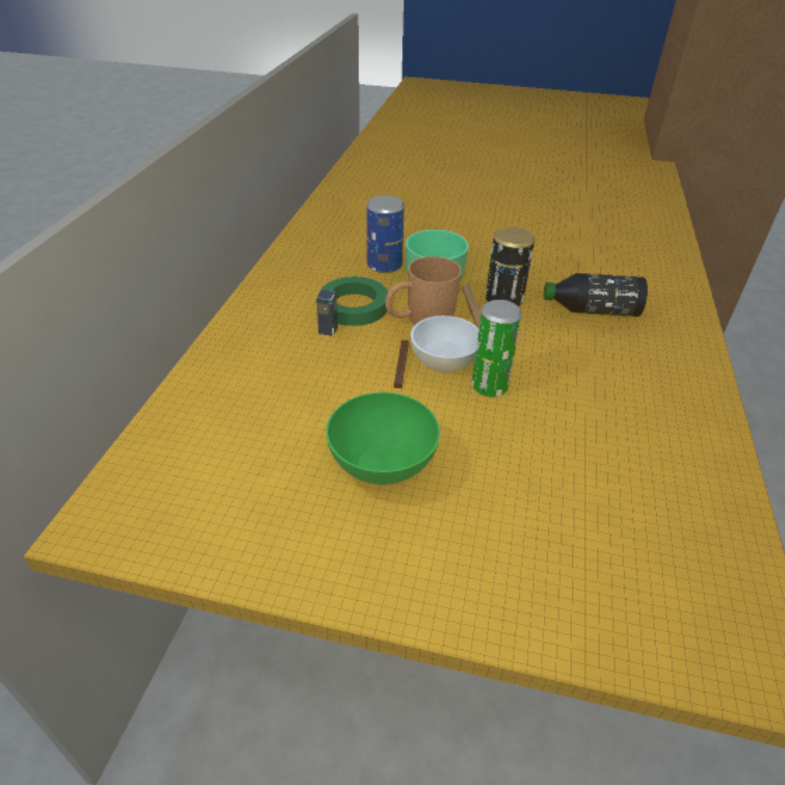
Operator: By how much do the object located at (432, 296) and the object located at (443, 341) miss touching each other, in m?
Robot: 0.014m
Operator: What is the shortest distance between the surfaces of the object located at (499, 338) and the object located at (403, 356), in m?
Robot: 0.099m
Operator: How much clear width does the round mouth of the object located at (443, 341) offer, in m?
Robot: 0.099m
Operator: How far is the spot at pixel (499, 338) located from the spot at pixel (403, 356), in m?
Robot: 0.177m
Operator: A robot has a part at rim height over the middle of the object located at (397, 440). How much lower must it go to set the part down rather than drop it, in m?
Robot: 0.059m
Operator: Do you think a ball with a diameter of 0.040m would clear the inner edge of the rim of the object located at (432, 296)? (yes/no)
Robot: yes
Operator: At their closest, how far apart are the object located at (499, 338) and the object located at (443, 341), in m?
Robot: 0.009m
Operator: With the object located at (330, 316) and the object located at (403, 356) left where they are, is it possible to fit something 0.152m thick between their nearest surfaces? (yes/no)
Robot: no
